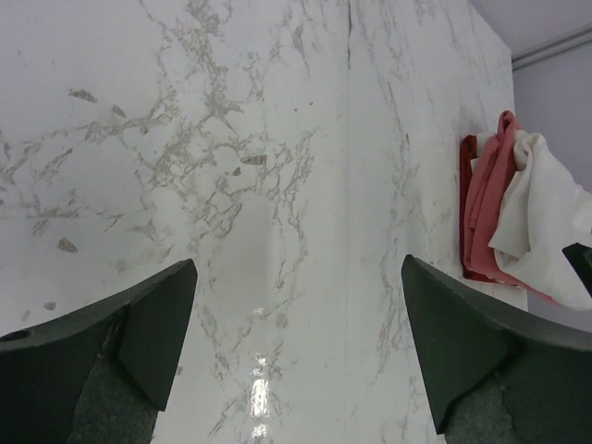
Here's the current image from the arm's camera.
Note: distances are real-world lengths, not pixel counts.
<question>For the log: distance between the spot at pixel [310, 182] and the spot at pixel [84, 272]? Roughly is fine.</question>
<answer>Approximately 20 cm</answer>
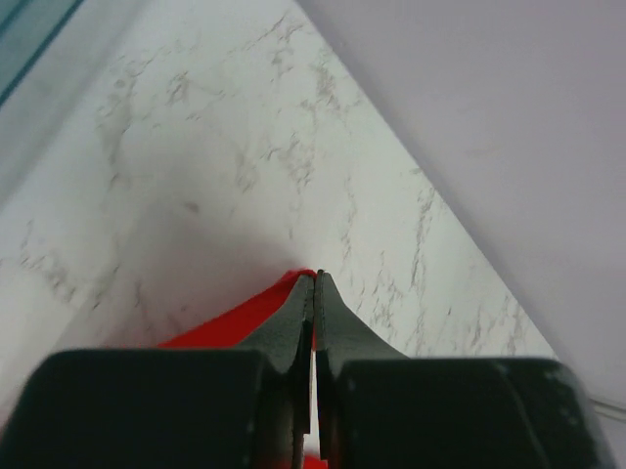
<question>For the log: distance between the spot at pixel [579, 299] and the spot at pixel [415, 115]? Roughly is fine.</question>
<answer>Approximately 32 cm</answer>
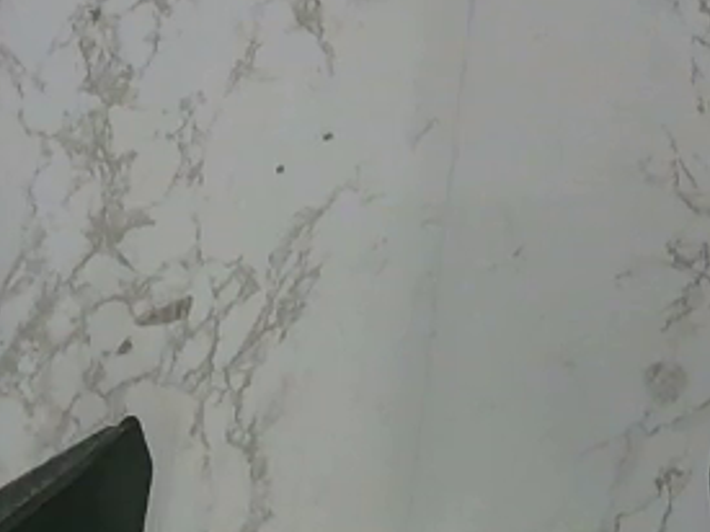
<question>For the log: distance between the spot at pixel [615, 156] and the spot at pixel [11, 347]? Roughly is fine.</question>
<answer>Approximately 26 cm</answer>
